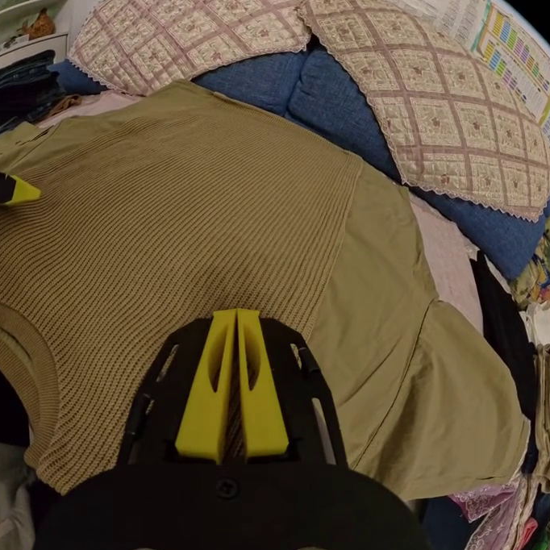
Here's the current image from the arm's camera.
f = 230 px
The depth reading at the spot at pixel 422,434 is 190 mm.
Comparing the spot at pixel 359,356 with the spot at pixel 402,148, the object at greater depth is the spot at pixel 402,148.
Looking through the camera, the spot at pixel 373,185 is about 518 mm away.
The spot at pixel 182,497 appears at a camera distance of 32 mm.
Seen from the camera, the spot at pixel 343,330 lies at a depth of 234 mm.
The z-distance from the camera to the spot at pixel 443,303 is 311 mm.
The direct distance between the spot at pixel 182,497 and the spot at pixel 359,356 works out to 224 mm.
